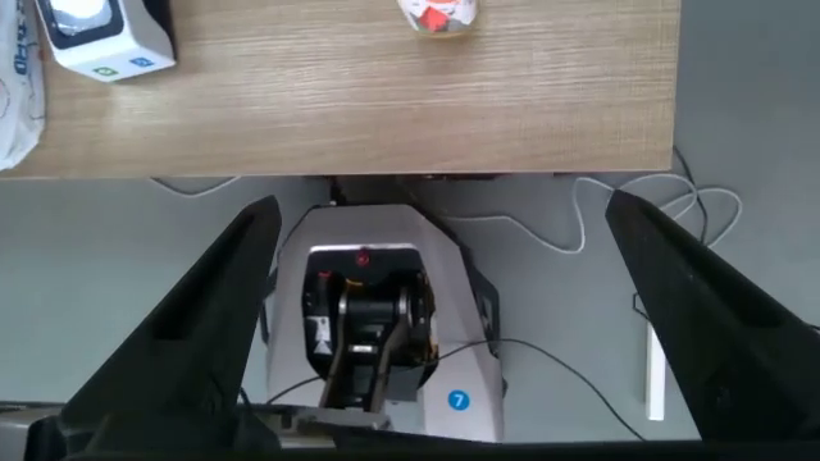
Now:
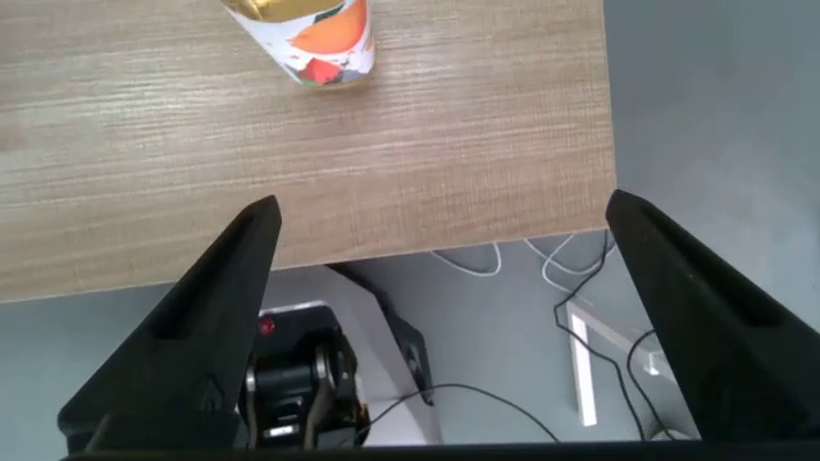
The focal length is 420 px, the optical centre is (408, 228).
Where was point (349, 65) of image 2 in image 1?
[454, 15]
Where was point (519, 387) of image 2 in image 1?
[586, 366]
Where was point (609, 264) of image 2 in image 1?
hidden
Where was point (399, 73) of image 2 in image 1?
[494, 27]
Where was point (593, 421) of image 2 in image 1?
[660, 417]
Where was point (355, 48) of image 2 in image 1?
[461, 0]
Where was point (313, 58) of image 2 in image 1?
[428, 6]
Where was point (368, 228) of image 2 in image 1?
[454, 149]
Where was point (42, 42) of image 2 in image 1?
out of view
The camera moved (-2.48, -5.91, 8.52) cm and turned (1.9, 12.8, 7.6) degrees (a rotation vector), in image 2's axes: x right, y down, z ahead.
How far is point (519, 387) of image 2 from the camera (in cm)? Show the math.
Match in image 1: (586, 366)
Lens distortion: small
Without the rotation = (586, 366) rotated by (-1.9, -12.8, -7.6) degrees = (501, 354)
Disparity in y = 354 - 387 = -33 px
Pixels from centre = 354 - 228 = 126 px
Depth = (focal length * move down - pixels from centre * move ahead) / disparity = (420 * (-5.91) - 126 * 8.52) / (-33) = (-2482.2 - 1073.52) / (-33) = -3555.72 / (-33) = 107.7 cm
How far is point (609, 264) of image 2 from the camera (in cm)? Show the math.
Match in image 1: hidden, so can't triangulate
Depth ~ 104.4 cm
